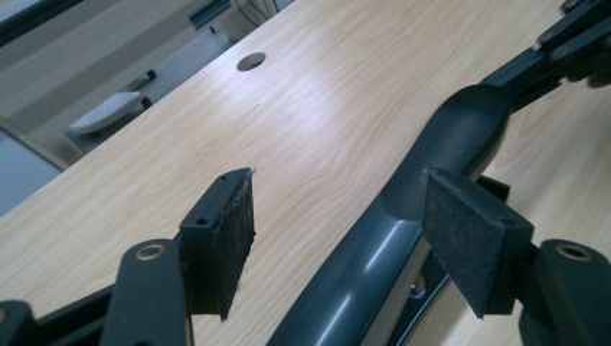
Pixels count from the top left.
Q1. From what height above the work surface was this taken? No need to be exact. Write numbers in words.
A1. Two hundred twenty-three millimetres.

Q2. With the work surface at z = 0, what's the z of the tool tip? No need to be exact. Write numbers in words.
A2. One hundred thirty-three millimetres.

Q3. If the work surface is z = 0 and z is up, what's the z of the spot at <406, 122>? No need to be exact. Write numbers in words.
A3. Zero millimetres.

